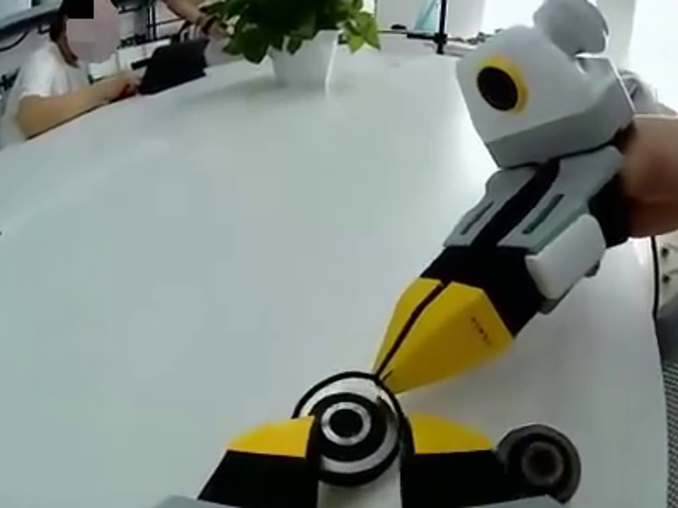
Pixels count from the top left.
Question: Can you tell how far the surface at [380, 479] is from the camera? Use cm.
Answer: 12.7 centimeters

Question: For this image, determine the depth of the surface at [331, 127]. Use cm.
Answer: 47.8 centimeters

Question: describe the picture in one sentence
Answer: Over a white table, a gripper with yellow and black jaws holds a round black and silver part while a second, hand-held yellow, black and grey gripper touches its edge, with another dark round part nearby and a potted plant and a person with a dark tablet-like device in the background.

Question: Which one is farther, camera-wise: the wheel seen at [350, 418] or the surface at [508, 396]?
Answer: the surface at [508, 396]

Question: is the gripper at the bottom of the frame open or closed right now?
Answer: Closed around a round part

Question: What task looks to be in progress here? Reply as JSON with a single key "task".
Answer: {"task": "handling a round ringed part with two grippers, possibly passing it from one to the other"}

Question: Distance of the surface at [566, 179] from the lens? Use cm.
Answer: 12.7 centimeters

